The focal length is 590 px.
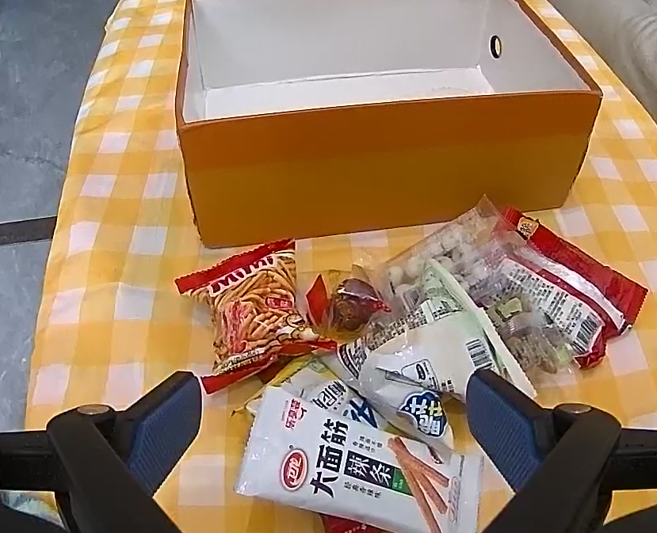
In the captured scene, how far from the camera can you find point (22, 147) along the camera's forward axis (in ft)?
3.700

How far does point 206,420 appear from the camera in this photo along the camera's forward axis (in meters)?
0.339

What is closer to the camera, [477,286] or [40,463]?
[40,463]

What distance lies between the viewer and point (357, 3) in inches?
19.75

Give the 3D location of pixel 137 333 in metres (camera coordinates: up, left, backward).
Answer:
(-0.045, 0.125, -0.374)

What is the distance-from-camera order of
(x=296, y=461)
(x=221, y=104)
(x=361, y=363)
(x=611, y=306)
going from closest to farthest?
(x=296, y=461) → (x=361, y=363) → (x=611, y=306) → (x=221, y=104)

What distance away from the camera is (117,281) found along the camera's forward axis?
1.307 ft

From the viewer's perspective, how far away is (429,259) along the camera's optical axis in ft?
1.184

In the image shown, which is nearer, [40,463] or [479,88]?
[40,463]

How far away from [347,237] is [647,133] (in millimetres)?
334

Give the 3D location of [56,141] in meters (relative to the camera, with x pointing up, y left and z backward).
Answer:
(0.259, 0.574, -1.137)

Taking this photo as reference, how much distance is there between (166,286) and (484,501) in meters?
0.251

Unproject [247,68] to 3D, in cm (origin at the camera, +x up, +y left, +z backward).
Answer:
(18.6, 7.7, -53.4)

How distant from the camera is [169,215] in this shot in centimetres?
44.9

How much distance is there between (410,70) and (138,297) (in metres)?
0.347

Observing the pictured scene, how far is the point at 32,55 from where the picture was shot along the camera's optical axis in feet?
4.547

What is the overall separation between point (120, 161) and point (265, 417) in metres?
0.297

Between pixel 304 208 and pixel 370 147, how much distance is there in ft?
0.217

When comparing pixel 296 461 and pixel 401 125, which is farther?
pixel 401 125

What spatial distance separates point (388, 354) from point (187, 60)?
264mm

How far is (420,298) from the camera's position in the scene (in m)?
0.370

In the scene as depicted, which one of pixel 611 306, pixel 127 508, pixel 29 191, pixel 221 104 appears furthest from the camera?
pixel 29 191

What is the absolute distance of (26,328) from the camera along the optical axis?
33.22 inches
